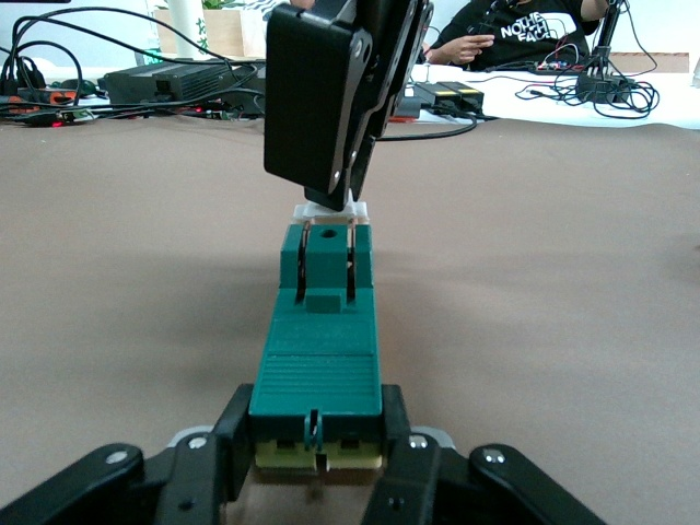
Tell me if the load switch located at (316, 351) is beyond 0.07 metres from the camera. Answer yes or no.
Yes

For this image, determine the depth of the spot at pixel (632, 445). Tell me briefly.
I'd say 0.156 metres.

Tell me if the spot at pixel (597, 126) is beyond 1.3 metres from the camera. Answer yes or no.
No

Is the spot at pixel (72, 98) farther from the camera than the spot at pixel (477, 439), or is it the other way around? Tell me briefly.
The spot at pixel (72, 98) is further away.

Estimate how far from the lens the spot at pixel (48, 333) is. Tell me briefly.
Its depth is about 0.210 metres.

